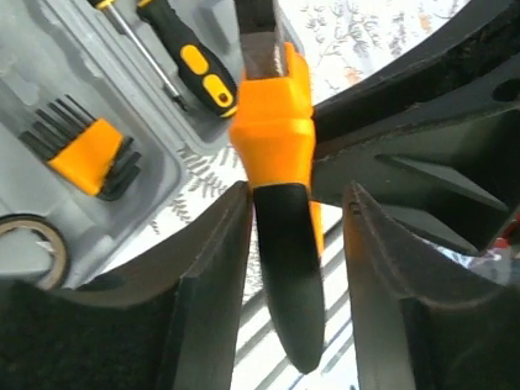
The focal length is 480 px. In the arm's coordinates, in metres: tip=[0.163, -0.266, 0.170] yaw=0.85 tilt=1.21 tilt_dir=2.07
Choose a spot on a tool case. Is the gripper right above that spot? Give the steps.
Tool case: at (16, 42)
Spot straight below the gripper: (111, 207)
Gap right in the picture ≈ -0.054 m
Gap up in the picture ≈ 0.080 m
Picture right, in the arm's axes = (cos(yaw), sin(yaw)) = (cos(0.85), sin(0.85)) = (0.660, 0.751)
Picture up, in the arm's axes = (-sin(yaw), cos(yaw)) = (-0.751, 0.660)
Move = gap right × picture right + gap up × picture up = -0.054 × (0.660, 0.751) + 0.080 × (-0.751, 0.660) = (-0.096, 0.012) m
Goal = tip + move = (0.163, -0.266) + (-0.096, 0.012) = (0.067, -0.254) m
Distance to move = √((-0.096)² + 0.012²) = 0.097 m
Lined up (within 0.02 m)? 0.097 ≥ 0.02, so no
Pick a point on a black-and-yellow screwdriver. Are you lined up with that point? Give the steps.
Black-and-yellow screwdriver: at (203, 73)
Spot straight below the gripper: (111, 207)
Gap right in the picture ≈ 0.040 m
Gap up in the picture ≈ 0.079 m
Picture right, in the arm's axes = (cos(yaw), sin(yaw)) = (cos(0.85), sin(0.85)) = (0.660, 0.751)
Picture up, in the arm's axes = (-sin(yaw), cos(yaw)) = (-0.751, 0.660)
Move = gap right × picture right + gap up × picture up = 0.040 × (0.660, 0.751) + 0.079 × (-0.751, 0.660) = (-0.033, 0.082) m
Goal = tip + move = (0.163, -0.266) + (-0.033, 0.082) = (0.130, -0.184) m
Distance to move = √((-0.033)² + 0.082²) = 0.088 m
Lined up (within 0.02 m)? 0.088 ≥ 0.02, so no
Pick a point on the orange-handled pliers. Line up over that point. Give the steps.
Orange-handled pliers: at (272, 132)
Spot straight below the gripper: (111, 207)
Gap right in the picture ≈ -0.025 m (measured in the arm's xy plane; from this camera angle, the point appears right of the landing spot)
Gap up in the picture ≈ 0.012 m
Picture right, in the arm's axes = (cos(yaw), sin(yaw)) = (cos(0.85), sin(0.85)) = (0.660, 0.751)
Picture up, in the arm's axes = (-sin(yaw), cos(yaw)) = (-0.751, 0.660)
Move = gap right × picture right + gap up × picture up = -0.025 × (0.660, 0.751) + 0.012 × (-0.751, 0.660) = (-0.026, -0.011) m
Goal = tip + move = (0.163, -0.266) + (-0.026, -0.011) = (0.137, -0.277) m
Distance to move = √((-0.026)² + (-0.011)²) = 0.028 m
Lined up already (within 0.02 m)? 0.028 ≥ 0.02, so no
